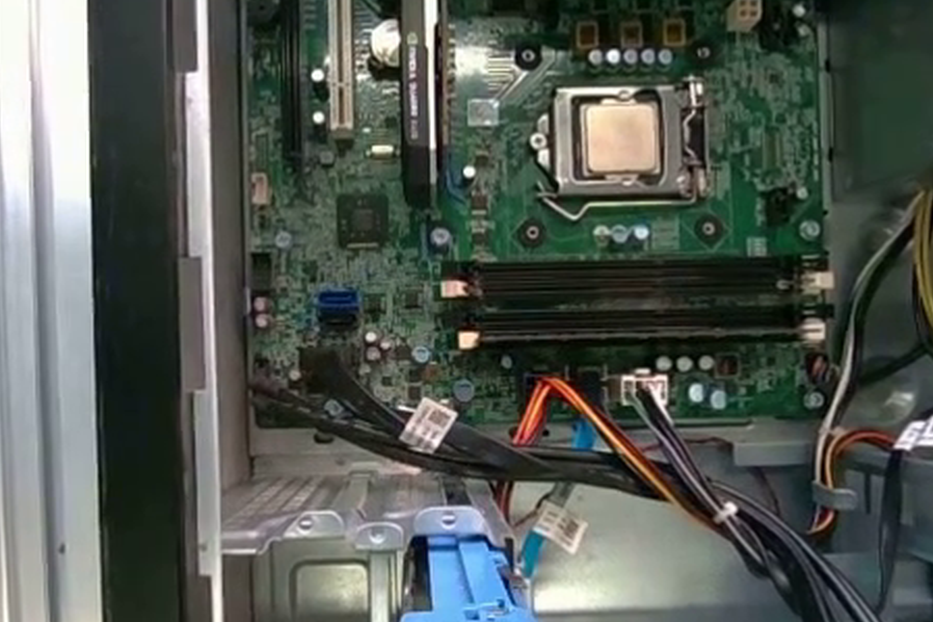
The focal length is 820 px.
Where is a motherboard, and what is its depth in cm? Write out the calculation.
Location: (535, 134)
Edges: (248, 144), (821, 144)
Span in pixels = 821 − 248 = 573 px
Actual span ≈ 24.2 cm
Distance from the camera = focal length × actual span ÷ span in pixels = 820 × 24.2 ÷ 573 = 34.6 cm
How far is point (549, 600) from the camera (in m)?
0.365
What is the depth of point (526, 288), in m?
0.340
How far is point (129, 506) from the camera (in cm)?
18.8
